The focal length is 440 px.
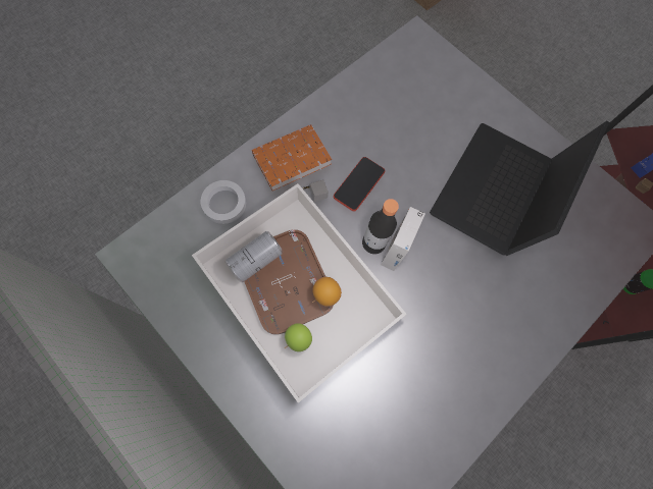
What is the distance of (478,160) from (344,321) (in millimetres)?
565

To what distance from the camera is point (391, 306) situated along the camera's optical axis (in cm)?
100.6

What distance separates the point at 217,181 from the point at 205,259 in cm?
20.4

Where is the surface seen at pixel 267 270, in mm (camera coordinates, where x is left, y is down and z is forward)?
(142, 63, 1057)

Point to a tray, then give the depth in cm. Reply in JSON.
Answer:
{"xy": [288, 285], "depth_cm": 104.7}

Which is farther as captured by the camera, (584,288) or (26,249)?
(26,249)

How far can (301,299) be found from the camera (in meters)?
1.04

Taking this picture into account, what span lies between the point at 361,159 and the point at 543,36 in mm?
1874

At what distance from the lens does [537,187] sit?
115.6 centimetres

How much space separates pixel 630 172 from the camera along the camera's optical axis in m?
1.46

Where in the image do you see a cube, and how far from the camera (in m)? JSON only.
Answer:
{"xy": [318, 191], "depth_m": 1.097}

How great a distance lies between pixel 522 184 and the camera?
115.6cm

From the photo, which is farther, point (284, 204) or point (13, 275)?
point (284, 204)

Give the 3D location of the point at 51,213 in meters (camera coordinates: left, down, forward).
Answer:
(1.215, -0.137, 1.935)

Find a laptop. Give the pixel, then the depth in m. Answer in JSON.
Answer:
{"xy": [513, 189], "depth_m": 1.150}

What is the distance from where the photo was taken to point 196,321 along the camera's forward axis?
1.02 metres

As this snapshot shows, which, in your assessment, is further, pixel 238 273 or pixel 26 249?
pixel 26 249

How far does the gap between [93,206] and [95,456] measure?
1.03 meters

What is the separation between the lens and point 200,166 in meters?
2.04

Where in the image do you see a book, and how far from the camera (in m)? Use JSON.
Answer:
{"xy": [292, 157], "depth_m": 1.135}

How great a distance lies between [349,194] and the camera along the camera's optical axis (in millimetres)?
1129
